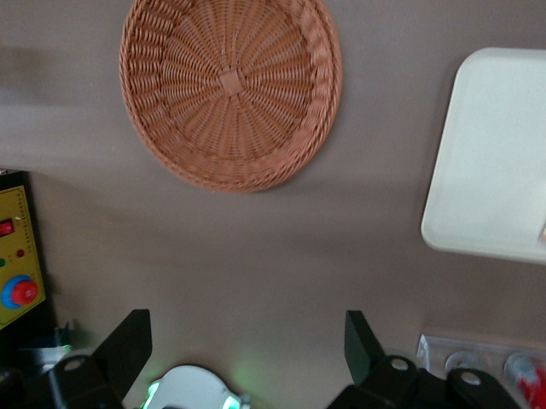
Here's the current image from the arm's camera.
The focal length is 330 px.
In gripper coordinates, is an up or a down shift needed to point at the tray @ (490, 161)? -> Move the gripper up.
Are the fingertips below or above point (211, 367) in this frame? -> The fingertips appear above point (211, 367) in the frame.
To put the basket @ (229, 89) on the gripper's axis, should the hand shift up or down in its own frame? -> It's up.
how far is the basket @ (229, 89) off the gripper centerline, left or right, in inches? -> 2.0 in left or so.
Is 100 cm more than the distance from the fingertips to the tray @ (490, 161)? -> Yes
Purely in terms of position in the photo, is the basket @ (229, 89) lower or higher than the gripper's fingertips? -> In the photo, the basket @ (229, 89) appears higher than the gripper's fingertips.
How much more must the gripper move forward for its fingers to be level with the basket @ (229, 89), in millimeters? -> About 333 mm, forward only.
